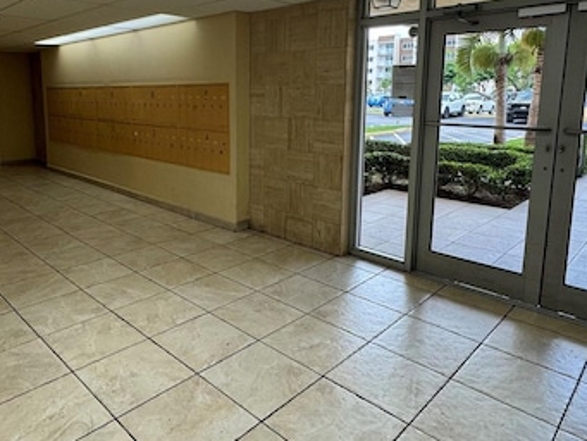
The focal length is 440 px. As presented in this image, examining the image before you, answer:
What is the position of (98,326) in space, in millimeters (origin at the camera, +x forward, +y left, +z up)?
(2915, 1323, -685)

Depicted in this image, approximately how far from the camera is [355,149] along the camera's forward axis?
13.5ft

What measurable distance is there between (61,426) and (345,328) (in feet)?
5.78

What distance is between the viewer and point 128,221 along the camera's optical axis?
518cm

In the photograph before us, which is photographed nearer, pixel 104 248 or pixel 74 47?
pixel 104 248

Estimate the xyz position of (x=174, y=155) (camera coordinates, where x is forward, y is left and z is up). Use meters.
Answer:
(5.43, 1.57, 0.86)

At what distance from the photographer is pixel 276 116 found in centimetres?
447

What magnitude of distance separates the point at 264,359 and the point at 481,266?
6.53 ft

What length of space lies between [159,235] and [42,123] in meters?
5.91

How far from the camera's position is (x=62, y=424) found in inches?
82.4

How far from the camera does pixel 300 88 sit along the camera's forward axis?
4.20 metres

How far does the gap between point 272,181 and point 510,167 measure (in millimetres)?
2936

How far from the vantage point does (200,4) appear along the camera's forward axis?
3862 millimetres

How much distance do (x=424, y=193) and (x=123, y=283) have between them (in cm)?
262

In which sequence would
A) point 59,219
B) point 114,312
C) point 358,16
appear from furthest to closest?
1. point 59,219
2. point 358,16
3. point 114,312

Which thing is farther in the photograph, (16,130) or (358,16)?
(16,130)

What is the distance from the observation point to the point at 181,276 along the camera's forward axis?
12.2 feet

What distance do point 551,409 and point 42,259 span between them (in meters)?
3.95

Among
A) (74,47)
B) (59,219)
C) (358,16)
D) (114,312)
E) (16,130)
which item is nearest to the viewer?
(114,312)

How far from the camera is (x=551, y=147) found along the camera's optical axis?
10.5 feet

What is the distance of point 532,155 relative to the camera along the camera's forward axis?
3331 millimetres

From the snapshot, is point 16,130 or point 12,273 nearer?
point 12,273

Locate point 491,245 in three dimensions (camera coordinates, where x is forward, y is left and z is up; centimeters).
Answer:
(454, -186, -18)
